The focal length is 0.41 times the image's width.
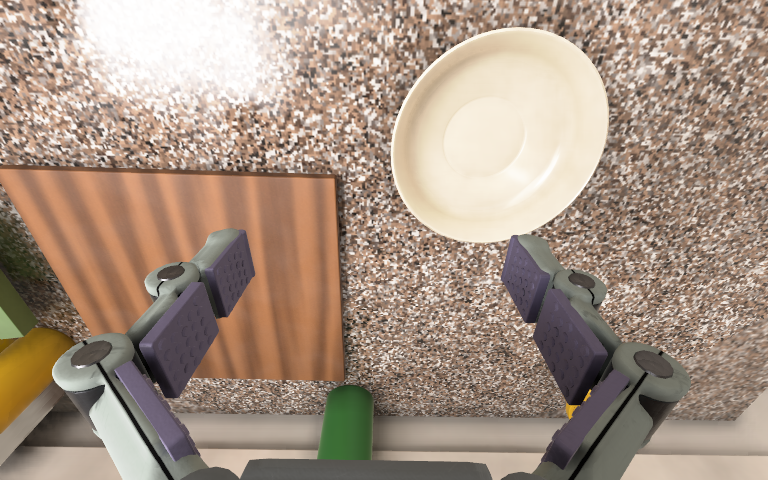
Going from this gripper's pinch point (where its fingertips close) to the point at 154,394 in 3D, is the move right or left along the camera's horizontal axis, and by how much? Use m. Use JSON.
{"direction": "left", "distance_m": 0.047}

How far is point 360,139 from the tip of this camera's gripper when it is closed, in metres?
0.214

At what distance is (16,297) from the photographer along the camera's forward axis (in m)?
0.385

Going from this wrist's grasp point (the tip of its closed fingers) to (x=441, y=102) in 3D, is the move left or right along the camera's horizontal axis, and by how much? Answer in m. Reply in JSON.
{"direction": "right", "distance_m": 0.053}

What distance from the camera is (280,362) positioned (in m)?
0.475

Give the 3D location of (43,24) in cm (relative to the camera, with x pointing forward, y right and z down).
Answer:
(27.7, -28.5, -18.0)

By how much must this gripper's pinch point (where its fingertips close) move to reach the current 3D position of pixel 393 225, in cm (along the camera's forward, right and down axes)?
(23.5, 1.3, -2.2)

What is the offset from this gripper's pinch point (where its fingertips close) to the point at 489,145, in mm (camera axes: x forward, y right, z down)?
(181, 105, -97)

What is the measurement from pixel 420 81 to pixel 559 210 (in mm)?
174

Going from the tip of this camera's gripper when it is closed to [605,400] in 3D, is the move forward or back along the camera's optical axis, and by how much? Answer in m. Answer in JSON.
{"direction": "back", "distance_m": 0.068}

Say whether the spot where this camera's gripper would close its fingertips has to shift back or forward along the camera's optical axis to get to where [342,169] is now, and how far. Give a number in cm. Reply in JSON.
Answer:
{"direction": "forward", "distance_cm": 20.1}

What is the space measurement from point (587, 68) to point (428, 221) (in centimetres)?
17.1

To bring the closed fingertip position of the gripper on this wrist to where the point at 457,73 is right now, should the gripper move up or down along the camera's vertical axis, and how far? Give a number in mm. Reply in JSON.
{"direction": "up", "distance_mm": 146}

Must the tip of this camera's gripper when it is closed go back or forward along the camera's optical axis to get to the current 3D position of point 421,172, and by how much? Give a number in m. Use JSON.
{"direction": "forward", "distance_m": 0.185}

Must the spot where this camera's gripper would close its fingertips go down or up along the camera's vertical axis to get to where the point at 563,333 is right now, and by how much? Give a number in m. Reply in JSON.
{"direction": "down", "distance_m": 0.021}

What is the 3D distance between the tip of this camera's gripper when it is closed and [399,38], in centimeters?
22.7

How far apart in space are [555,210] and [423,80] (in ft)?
0.563

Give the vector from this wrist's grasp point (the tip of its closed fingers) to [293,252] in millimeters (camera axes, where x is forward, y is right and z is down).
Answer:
(238, -101, 8)

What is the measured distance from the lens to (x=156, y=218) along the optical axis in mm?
356

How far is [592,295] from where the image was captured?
0.101 m
